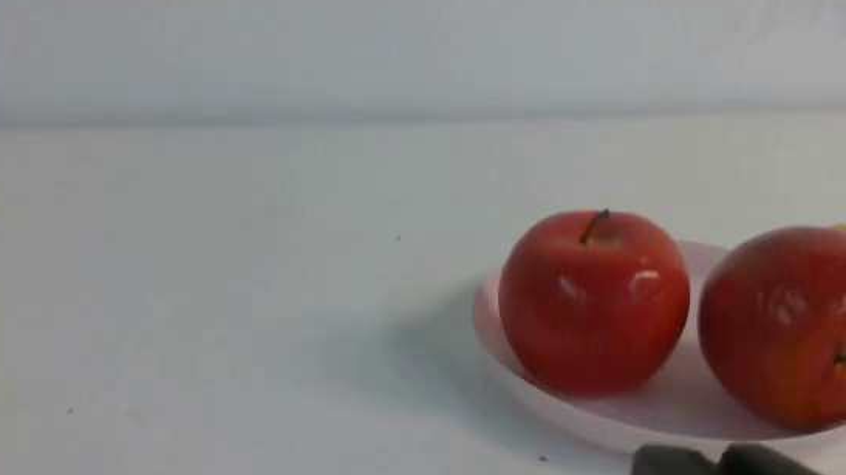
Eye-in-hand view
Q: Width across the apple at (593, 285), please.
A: ~3.0 in
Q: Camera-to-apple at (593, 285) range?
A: ~14.8 in
